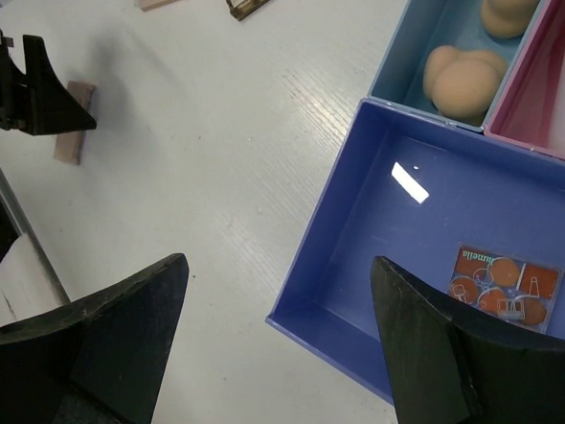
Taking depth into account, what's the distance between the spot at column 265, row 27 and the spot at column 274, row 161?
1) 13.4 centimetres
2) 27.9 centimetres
1

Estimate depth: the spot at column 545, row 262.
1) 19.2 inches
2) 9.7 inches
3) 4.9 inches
2

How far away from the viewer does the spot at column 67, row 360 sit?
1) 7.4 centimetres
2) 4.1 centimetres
1

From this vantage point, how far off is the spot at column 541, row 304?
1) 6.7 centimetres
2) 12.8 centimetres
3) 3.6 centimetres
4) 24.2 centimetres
4

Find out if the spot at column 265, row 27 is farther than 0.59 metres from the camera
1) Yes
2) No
2

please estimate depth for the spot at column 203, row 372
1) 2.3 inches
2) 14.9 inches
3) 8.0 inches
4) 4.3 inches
2

